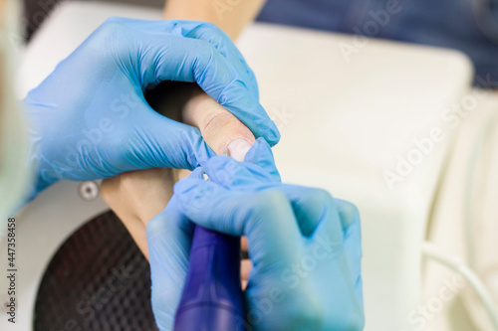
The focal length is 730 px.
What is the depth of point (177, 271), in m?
0.36
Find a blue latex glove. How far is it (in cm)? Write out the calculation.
Pixel: (118, 107)
Edges: (32, 135), (245, 64)
Apparent span = √((245 − 32)² + (135 − 64)²) = 225 px
Real span ≈ 13.0 cm
Distance = focal length × real span ÷ apparent span = 730 × 13.0 ÷ 225 = 42.2 cm
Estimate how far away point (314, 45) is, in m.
0.59
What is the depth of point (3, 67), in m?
0.31
